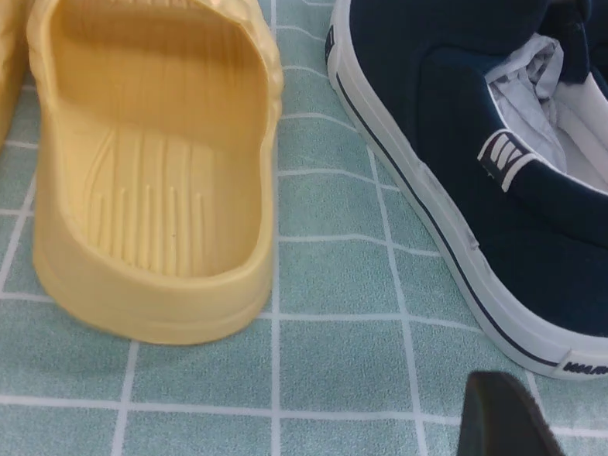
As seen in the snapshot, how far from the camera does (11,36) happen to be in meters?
0.289

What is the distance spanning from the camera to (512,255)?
0.804 ft

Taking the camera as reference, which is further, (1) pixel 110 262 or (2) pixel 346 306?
(2) pixel 346 306

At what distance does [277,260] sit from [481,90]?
102 mm

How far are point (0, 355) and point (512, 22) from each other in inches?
8.96

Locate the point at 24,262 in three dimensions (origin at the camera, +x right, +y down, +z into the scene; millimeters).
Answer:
(-100, 13, 252)

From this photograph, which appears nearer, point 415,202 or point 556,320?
point 556,320

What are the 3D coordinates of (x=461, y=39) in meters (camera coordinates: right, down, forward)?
(0.065, -0.078, 0.293)

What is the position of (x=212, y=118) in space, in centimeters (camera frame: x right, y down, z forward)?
(-4.0, -4.8, 30.9)

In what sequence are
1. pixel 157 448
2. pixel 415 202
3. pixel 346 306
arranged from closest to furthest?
1. pixel 157 448
2. pixel 346 306
3. pixel 415 202

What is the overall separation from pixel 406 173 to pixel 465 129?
0.046 m

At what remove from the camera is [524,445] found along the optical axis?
0.091 metres

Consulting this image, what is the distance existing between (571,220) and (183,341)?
0.130 m

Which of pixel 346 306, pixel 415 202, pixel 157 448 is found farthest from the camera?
pixel 415 202

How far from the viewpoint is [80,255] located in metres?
0.218

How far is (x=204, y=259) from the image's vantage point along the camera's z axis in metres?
0.251

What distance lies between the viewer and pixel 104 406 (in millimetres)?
218

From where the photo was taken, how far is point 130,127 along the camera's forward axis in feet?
0.967

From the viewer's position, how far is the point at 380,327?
0.259 metres

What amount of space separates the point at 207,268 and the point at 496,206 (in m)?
0.105

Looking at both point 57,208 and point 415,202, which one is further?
point 415,202

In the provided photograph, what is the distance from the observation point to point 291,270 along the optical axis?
0.889ft
